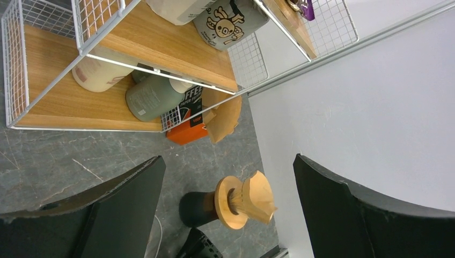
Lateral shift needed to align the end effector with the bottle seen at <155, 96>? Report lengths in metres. Left: 0.154 metres
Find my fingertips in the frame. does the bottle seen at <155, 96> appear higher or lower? Higher
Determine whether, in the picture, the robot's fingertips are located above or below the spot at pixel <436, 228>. Above
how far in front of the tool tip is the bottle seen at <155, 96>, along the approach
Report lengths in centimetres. Approx. 28.1 centimetres
